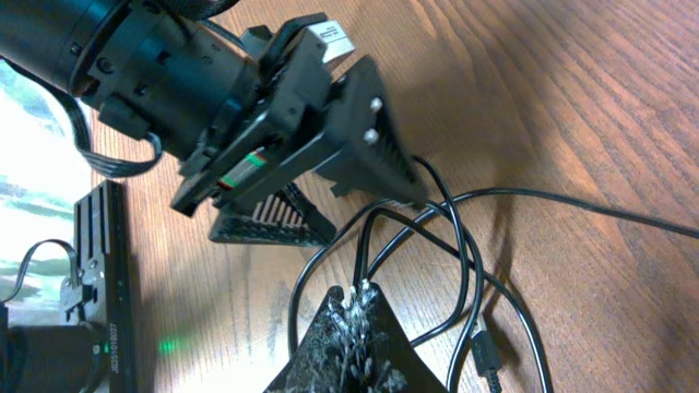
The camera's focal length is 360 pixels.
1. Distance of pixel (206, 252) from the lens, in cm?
Close to 34.0 cm.
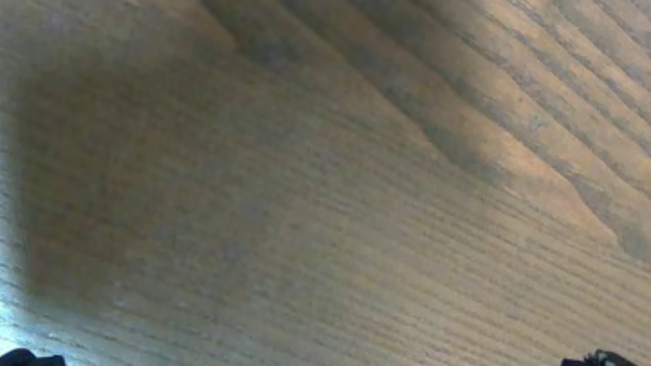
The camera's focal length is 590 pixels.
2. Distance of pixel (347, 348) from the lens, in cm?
Close to 18.6 cm.
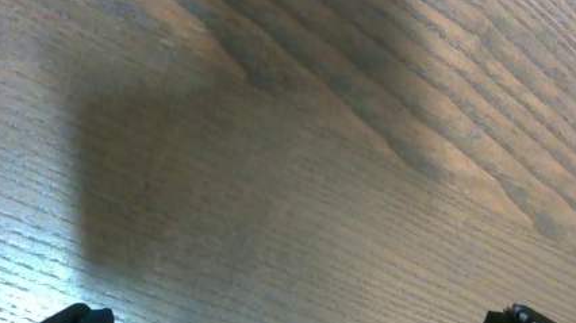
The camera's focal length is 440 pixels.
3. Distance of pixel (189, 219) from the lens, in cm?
Close to 16.5 cm.
